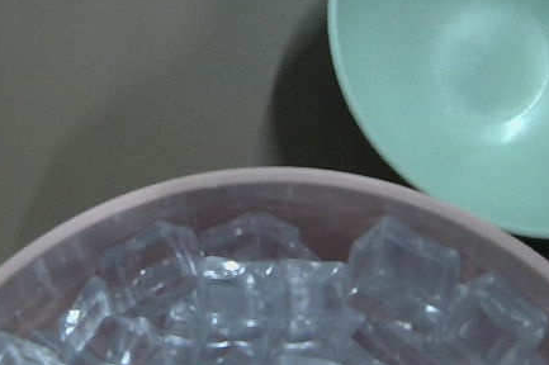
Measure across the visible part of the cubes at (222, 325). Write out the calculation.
Physical span ≈ 13.6 cm
Edge pixels: (15, 325), (547, 325)
Span in pixels = 547 - 15 = 532 px
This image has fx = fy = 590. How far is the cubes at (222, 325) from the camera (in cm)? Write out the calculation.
Depth = focal length * physical span / span in pixels = 590 * 13.6 / 532 = 15.1 cm
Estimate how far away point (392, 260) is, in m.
0.155
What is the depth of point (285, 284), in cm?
16.4
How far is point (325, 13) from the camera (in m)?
0.241
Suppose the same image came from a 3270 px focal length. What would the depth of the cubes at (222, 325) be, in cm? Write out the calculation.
Depth = focal length * physical span / span in pixels = 3270 * 13.6 / 532 = 83.6 cm
